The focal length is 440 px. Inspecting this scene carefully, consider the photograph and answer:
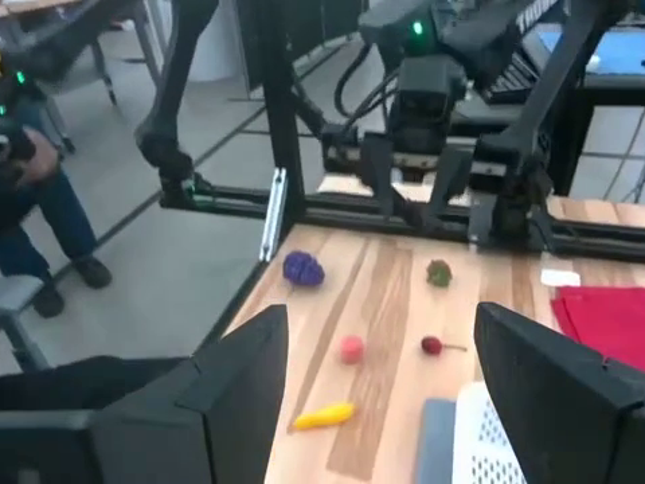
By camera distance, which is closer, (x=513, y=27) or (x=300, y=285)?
(x=513, y=27)

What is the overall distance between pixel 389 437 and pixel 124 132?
3.701 meters

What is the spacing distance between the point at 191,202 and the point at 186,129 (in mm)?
2961

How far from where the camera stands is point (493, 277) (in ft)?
2.055

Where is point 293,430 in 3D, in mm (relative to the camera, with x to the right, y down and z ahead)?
(-30, 200, 461)

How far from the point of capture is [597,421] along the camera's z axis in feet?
0.202

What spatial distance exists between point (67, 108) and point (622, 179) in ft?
14.785

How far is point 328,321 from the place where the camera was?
0.585 meters

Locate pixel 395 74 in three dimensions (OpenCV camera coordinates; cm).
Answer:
(6.9, -15.6, 40.4)

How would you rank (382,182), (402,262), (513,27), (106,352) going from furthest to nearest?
(106,352) > (402,262) > (513,27) > (382,182)

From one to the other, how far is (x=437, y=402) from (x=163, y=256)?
75.63 inches

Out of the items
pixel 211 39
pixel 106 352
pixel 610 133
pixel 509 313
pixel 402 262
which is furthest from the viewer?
pixel 211 39

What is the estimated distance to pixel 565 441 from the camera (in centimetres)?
6.9

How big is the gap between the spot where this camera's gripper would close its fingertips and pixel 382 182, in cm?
29.3

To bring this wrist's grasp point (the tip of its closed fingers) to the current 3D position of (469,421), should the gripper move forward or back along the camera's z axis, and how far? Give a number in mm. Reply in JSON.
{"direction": "forward", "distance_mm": 291}

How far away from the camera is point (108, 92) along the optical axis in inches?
161.54

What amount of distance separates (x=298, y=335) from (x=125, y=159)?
3007 millimetres

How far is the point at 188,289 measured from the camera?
1.936 m

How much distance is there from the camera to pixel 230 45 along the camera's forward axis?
4.294m

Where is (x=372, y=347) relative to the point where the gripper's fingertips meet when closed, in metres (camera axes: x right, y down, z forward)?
(0.048, 0.113, 0.434)

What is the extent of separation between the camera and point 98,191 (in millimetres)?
2778

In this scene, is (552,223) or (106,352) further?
(106,352)

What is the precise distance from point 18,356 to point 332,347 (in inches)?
31.66

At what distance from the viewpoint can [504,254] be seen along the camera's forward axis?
667mm

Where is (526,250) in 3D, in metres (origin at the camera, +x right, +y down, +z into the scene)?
(0.316, 0.013, 0.661)

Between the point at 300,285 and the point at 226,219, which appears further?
the point at 226,219

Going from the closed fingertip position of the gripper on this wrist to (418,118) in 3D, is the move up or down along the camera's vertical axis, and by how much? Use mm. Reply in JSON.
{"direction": "up", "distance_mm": 131}
